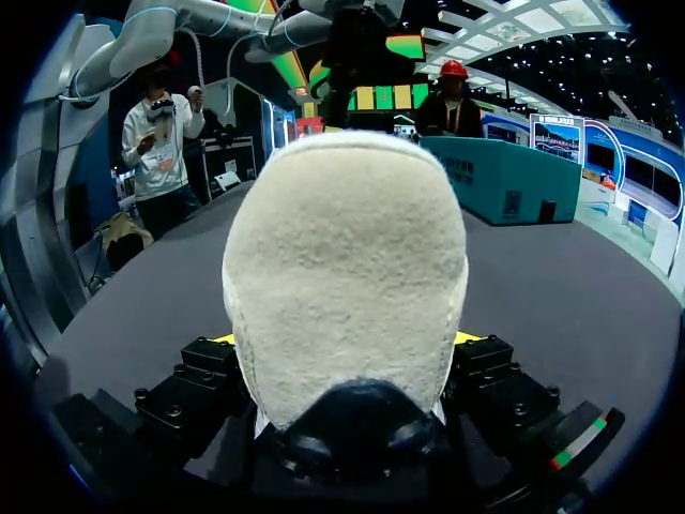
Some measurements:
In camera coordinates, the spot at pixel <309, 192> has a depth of 54 mm.
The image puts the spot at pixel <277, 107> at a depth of 4921 mm.
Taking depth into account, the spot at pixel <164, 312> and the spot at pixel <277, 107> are 6231 mm apart.
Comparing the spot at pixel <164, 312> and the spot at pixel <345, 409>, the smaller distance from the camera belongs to the spot at pixel <345, 409>.
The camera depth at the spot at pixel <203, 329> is 149 mm.
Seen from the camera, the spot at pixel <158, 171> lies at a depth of 848 mm.
